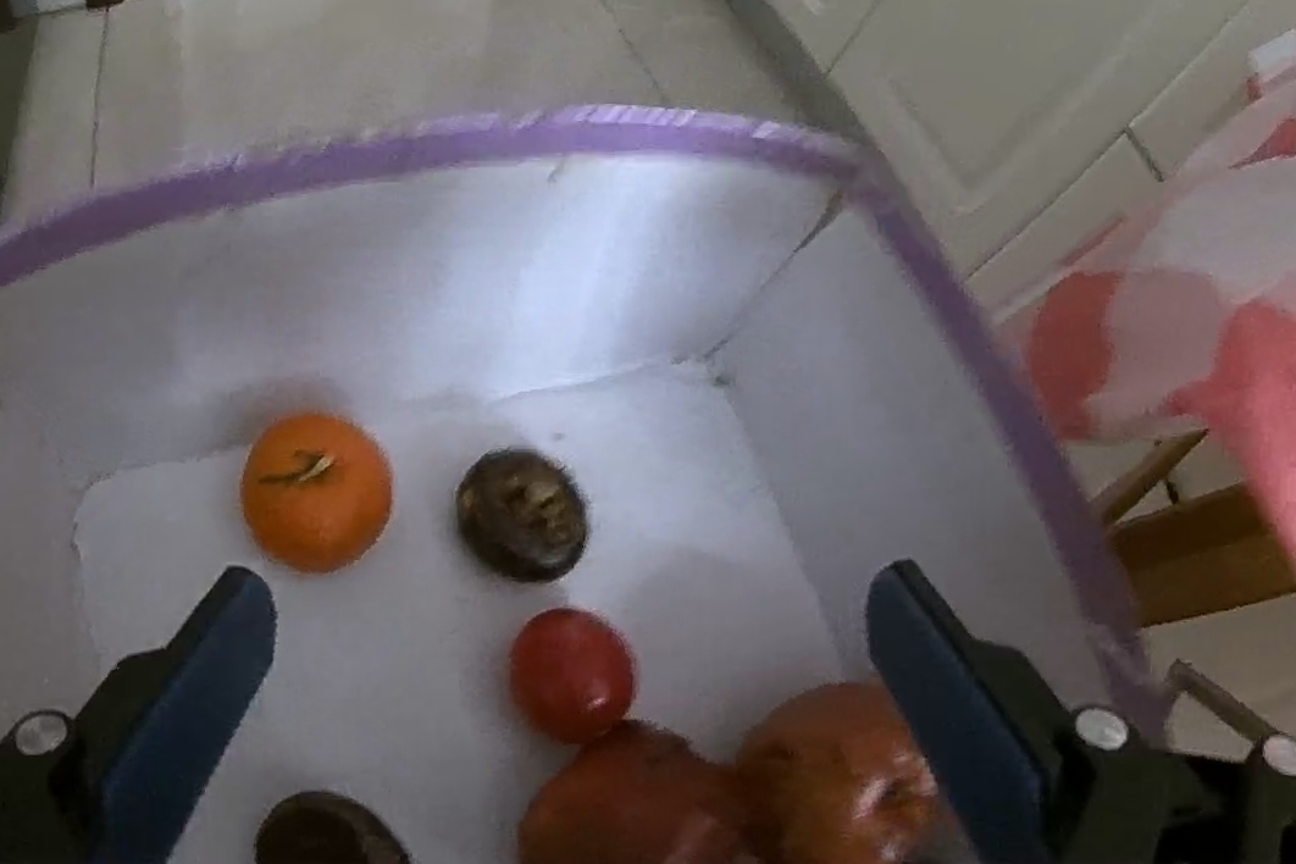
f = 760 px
1. Would the dark brown fruit at (518, 509) make it through a 3 cm-wide passage? Return JSON.
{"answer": false}
2. How far from the camera would you say the tomato at (572, 674) is? [centimetres] Return JSON.
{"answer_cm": 19.2}
